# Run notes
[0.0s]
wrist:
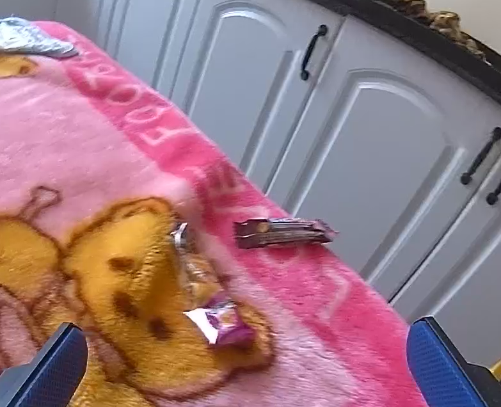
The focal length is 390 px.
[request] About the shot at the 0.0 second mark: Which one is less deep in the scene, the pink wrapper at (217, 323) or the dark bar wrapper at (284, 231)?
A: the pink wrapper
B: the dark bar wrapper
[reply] A
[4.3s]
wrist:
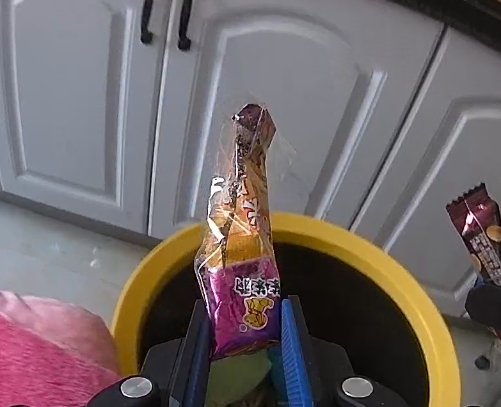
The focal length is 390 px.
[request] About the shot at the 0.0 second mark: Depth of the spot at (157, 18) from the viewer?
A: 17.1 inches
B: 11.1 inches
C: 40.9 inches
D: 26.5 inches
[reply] C
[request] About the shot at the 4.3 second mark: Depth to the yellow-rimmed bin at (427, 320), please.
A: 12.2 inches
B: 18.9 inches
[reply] A
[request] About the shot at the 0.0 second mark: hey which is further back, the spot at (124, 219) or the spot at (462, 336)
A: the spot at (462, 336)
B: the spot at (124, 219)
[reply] A
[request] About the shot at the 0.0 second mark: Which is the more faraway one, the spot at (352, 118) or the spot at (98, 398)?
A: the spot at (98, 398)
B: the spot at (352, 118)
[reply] B
